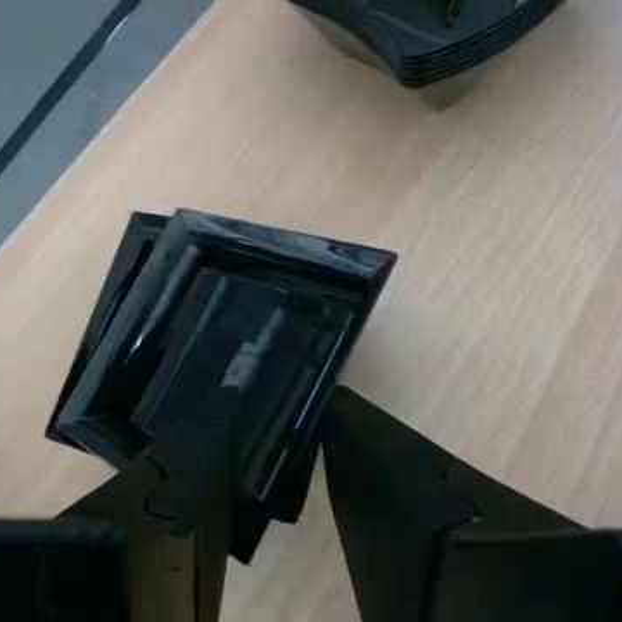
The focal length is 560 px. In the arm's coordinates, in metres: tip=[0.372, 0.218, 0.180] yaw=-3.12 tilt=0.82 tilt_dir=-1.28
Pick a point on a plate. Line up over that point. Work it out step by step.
Plate: pixel (225, 346)
Where the gripper would land: (281, 414)
Error right in the picture ≈ -0.009 m
Error up in the picture ≈ 0.013 m
Picture right, in the arm's axes = (cos(yaw), sin(yaw)) = (cos(-3.12), sin(-3.12)) = (-1.000, -0.022)
Picture up, in the arm's axes = (-sin(yaw), cos(yaw)) = (0.022, -1.000)
Move = error right * picture right + error up * picture up = -0.009 * (-1.000, -0.022) + 0.013 * (0.022, -1.000) = (0.009, -0.013) m
Target = tip + move = (0.372, 0.218) + (0.009, -0.013) = (0.381, 0.205) m
Length of the move = sqrt(0.009^2 + (-0.013)^2) = 0.016 m
Already lined up (within 0.02 m)? 0.016 < 0.02, so yes
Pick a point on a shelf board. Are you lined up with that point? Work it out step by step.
Shelf board: pixel (571, 225)
Where the gripper would land: (281, 414)
Error right in the picture ≈ 0.070 m
Error up in the picture ≈ 0.050 m
Picture right, in the arm's axes = (cos(yaw), sin(yaw)) = (cos(-3.12), sin(-3.12)) = (-1.000, -0.022)
Picture up, in the arm's axes = (-sin(yaw), cos(yaw)) = (0.022, -1.000)
Move = error right * picture right + error up * picture up = 0.070 * (-1.000, -0.022) + 0.050 * (0.022, -1.000) = (-0.069, -0.052) m
Target = tip + move = (0.372, 0.218) + (-0.069, -0.052) = (0.303, 0.166) m
Length of the move = sqrt((-0.069)^2 + (-0.052)^2) = 0.086 m
Lined up (within 0.02 m)? 0.086 >= 0.02, so no
